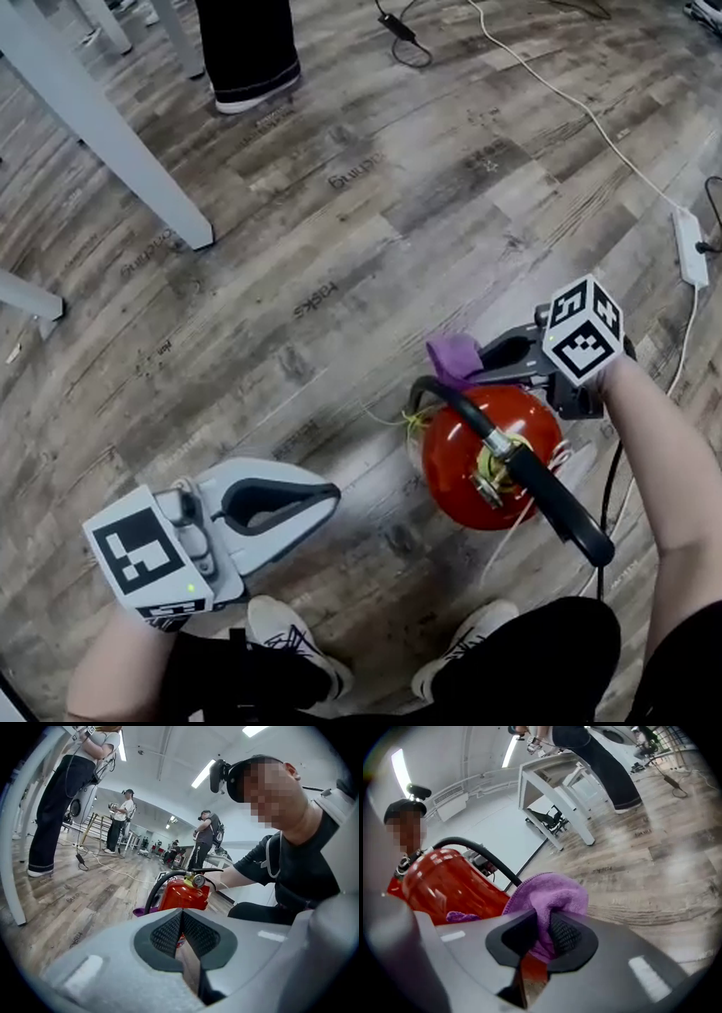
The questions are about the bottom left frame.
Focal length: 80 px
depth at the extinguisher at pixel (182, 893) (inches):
7.7
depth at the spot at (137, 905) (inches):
24.1
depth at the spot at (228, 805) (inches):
99.1
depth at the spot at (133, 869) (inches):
55.3
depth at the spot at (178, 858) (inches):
138.5
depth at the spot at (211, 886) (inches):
10.5
